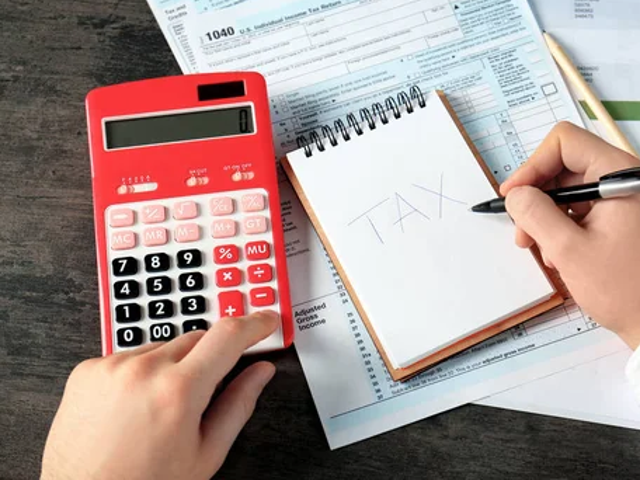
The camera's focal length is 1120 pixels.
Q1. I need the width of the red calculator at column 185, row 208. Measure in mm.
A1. 111 millimetres

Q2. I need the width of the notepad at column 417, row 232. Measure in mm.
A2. 109 millimetres

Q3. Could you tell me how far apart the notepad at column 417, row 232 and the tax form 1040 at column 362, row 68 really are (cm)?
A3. 12.1 centimetres

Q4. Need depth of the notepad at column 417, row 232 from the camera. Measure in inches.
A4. 27.2 inches

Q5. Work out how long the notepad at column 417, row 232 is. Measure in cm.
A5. 16.2 centimetres

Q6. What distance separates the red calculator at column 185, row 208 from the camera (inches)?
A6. 26.6 inches

